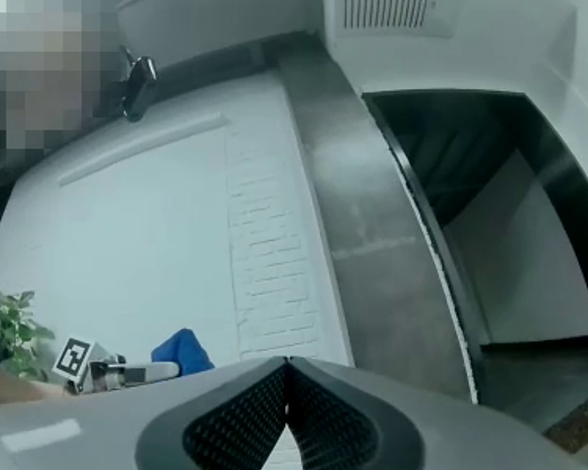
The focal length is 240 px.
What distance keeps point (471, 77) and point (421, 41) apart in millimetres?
618

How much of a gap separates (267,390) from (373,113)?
167.0 centimetres

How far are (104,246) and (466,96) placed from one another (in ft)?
9.732

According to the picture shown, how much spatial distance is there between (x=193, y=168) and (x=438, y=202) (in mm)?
3674

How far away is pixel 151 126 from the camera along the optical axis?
1660 millimetres

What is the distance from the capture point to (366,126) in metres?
1.106

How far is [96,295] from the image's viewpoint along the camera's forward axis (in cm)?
112.0

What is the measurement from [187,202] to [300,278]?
787 millimetres

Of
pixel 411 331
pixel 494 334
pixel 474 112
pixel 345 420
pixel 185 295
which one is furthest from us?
pixel 494 334

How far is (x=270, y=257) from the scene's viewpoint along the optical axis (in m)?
1.106

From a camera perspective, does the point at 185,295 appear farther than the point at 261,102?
No

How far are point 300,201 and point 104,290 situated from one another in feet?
4.040

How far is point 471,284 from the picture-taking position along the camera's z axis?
3.720 meters

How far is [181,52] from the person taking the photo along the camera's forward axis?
134.5cm

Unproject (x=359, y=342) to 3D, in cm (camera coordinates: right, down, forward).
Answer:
(21.7, 35.0, 71.6)

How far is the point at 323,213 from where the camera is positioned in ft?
3.028

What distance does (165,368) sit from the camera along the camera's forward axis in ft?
0.865

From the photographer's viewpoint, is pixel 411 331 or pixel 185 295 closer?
pixel 411 331

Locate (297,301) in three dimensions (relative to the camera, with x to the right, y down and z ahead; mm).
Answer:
(14, 292, 1012)

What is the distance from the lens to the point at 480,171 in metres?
2.885

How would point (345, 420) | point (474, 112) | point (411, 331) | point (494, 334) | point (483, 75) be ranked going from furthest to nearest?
point (494, 334), point (474, 112), point (483, 75), point (411, 331), point (345, 420)

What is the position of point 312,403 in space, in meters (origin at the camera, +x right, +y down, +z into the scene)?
(0.008, 0.068, 0.082)

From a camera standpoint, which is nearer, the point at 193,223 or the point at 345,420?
the point at 345,420
